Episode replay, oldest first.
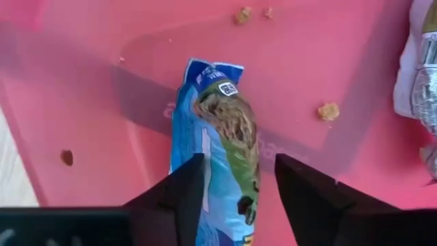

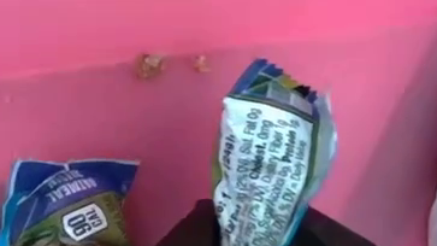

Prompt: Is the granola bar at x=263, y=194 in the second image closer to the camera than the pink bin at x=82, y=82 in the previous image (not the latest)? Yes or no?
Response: Yes

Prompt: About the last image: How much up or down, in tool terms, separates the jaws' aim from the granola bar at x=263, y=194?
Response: Up 1.9 centimeters

